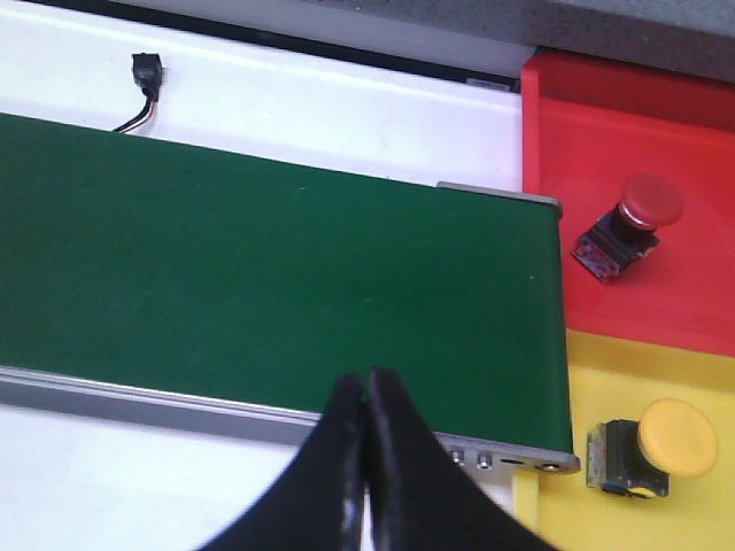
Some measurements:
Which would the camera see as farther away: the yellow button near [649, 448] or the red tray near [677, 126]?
red tray

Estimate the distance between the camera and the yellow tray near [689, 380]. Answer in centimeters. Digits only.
36.6

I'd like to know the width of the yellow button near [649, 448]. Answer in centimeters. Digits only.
3.8

